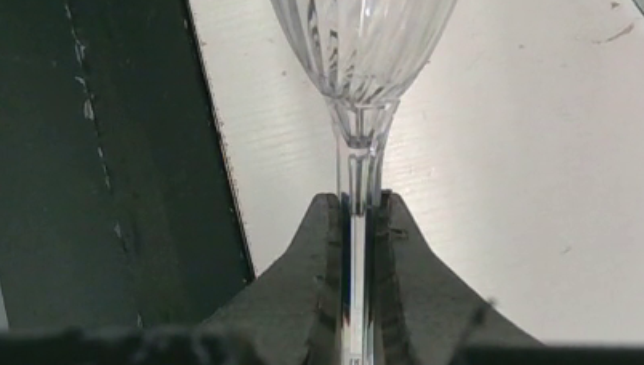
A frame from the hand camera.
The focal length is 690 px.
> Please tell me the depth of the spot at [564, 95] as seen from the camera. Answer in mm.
Approximately 378 mm.
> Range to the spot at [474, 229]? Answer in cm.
Approximately 38.0 cm.
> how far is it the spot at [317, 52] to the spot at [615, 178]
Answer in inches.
Approximately 12.6 in.
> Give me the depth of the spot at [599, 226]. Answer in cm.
Approximately 37.9 cm.
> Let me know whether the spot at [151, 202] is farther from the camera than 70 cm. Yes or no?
No.
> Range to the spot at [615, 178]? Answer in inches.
Approximately 14.9 in.
